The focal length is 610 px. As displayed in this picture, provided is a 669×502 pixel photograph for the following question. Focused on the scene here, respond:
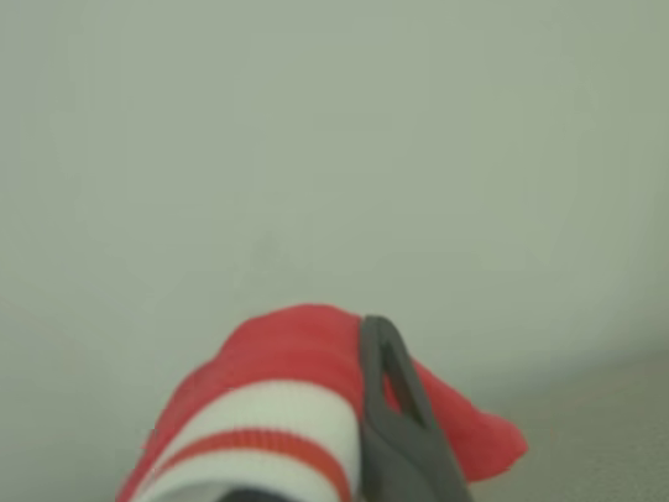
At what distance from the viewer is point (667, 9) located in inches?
18.63

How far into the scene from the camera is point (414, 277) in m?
0.535

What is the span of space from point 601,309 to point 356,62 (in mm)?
352

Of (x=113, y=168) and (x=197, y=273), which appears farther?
(x=197, y=273)

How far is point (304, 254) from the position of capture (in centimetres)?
49.8

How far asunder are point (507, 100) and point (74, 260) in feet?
1.125

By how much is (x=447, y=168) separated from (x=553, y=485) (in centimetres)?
24.6

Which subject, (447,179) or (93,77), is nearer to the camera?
(93,77)

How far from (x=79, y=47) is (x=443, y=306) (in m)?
0.353

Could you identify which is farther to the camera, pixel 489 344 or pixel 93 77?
pixel 489 344

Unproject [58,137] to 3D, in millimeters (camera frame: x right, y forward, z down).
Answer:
(-179, 402, -73)

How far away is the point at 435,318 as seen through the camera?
560 millimetres

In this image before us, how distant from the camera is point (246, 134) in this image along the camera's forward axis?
439 millimetres

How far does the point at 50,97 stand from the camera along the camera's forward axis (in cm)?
38.8

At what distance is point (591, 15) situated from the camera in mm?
463

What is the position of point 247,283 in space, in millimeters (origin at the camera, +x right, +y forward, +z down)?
(-70, 496, 27)

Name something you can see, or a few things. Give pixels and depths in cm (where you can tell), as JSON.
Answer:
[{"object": "red jersey", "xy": [265, 369]}, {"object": "wall", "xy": [140, 62], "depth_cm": 39.6}]

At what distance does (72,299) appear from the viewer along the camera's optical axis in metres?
0.457
